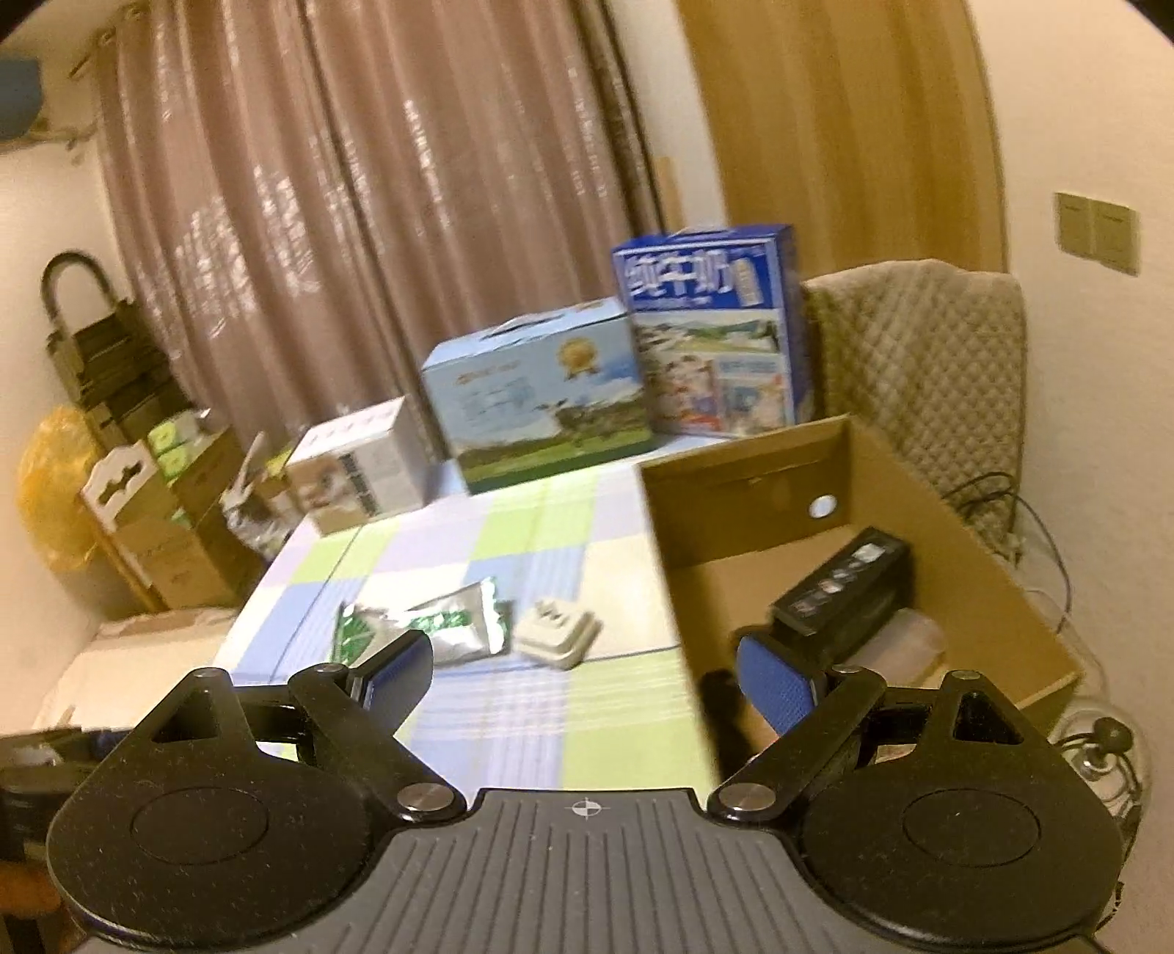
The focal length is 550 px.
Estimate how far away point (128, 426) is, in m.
1.339
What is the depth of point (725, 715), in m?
0.384
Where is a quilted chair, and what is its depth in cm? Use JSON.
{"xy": [917, 353], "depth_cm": 69.7}
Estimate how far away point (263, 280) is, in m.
1.434
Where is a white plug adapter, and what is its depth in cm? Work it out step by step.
Pixel: (558, 633)
Endpoints: (522, 616), (588, 649)
Apparent size = √((588 - 522)² + (649 - 616)²) = 74 px
True size ≈ 6.9 cm
Depth = focal length × true size / apparent size = 550 × 6.9 / 74 = 51.3 cm
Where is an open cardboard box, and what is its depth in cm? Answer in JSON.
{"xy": [976, 566], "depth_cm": 29.9}
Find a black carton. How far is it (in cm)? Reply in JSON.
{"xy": [844, 588], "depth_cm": 36.5}
